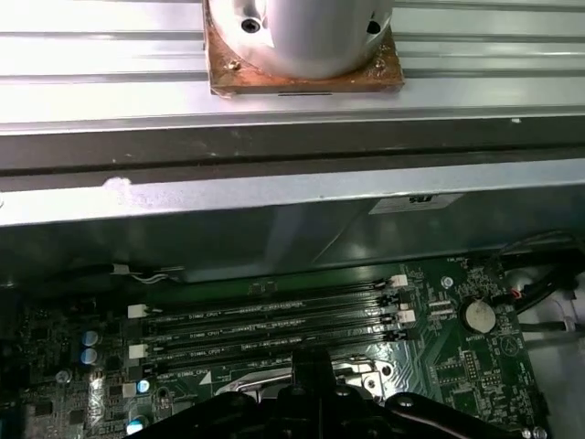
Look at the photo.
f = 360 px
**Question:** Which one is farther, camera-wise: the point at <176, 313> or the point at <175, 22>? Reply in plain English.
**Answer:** Given the point at <176, 313> and the point at <175, 22>, the farther one from the lens is the point at <175, 22>.

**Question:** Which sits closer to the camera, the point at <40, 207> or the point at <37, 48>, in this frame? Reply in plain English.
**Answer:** Out of the point at <40, 207> and the point at <37, 48>, closest to the camera is the point at <40, 207>.

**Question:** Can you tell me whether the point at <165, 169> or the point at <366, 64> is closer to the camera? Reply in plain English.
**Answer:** Comparing the point at <165, 169> and the point at <366, 64>, the smaller distance from the camera belongs to the point at <165, 169>.

